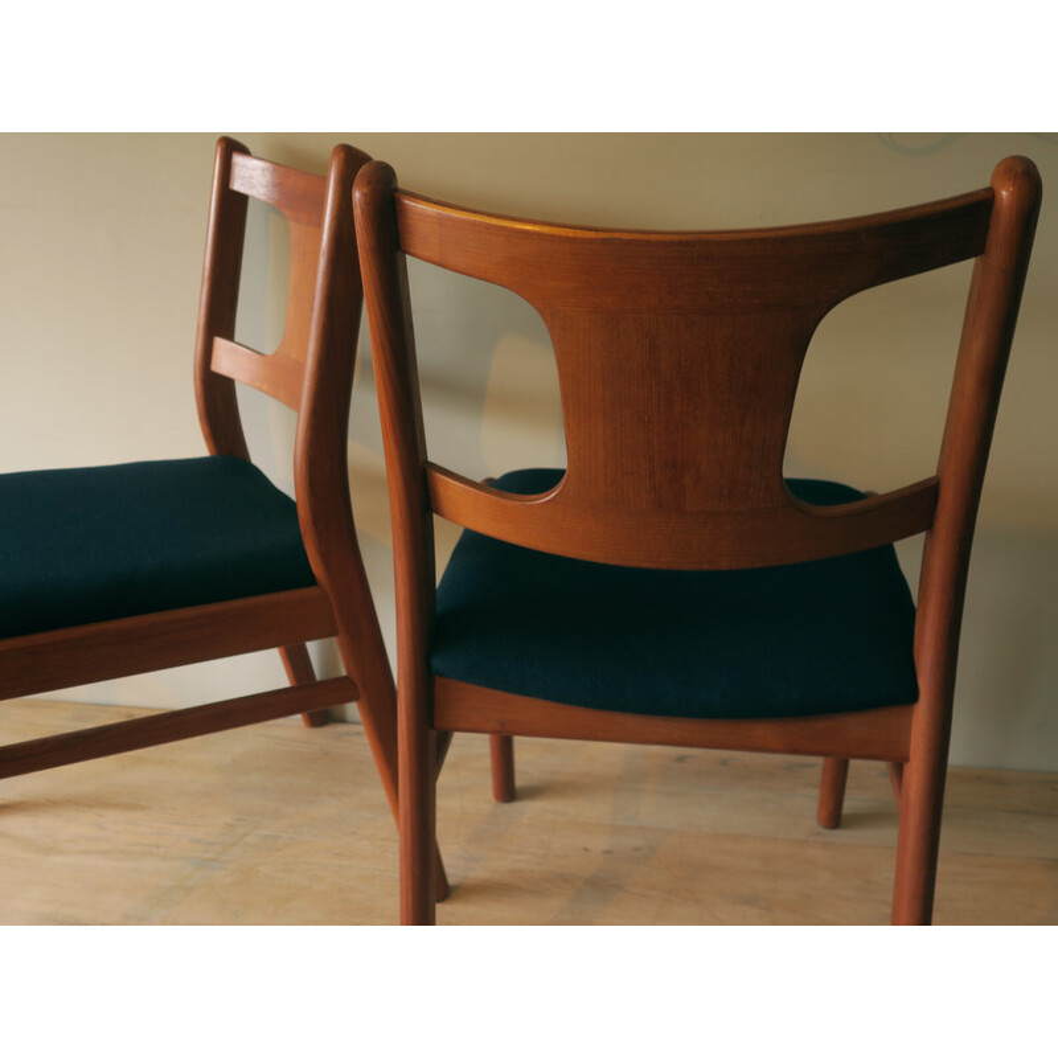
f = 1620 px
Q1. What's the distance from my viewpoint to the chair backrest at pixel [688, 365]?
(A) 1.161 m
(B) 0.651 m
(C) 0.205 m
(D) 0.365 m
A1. A

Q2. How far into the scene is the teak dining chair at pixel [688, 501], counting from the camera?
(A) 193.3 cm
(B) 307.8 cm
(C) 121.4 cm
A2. C

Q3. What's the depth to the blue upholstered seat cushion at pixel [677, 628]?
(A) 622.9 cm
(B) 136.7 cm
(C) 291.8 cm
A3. B

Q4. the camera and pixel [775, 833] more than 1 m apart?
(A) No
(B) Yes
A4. B

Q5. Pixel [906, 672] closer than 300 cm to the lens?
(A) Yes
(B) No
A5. A

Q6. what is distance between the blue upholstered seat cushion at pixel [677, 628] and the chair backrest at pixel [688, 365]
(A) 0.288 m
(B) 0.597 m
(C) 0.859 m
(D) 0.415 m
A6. A

